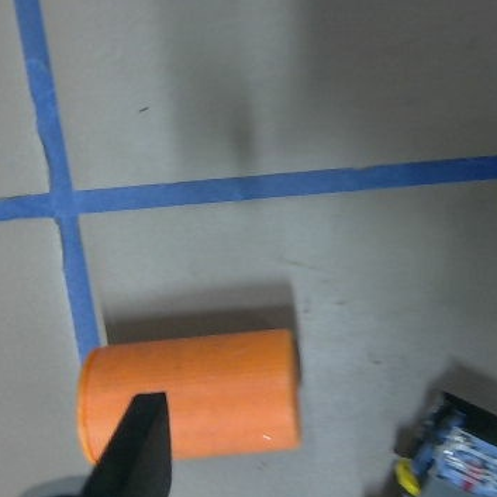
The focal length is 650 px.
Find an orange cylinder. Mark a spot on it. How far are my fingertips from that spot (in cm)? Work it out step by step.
Where the fingertips would meet: at (362, 404), depth ≈ 16.0 cm
Orange cylinder: at (231, 385), depth ≈ 24.5 cm
Forward = object depth - fingertip depth = 24.5 - 16.0 = 8.5 cm
Right of the fingertips ≈ -4.3 cm
Down from the fingertips ≈ 2.3 cm
Distance = sqrt(forward^2 + right^2 + down^2) = sqrt(8.5^2 + (-4.3)^2 + 2.3^2) = 9.8 cm
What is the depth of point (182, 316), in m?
0.28
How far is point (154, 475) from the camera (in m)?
0.13
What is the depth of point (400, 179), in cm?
27.0
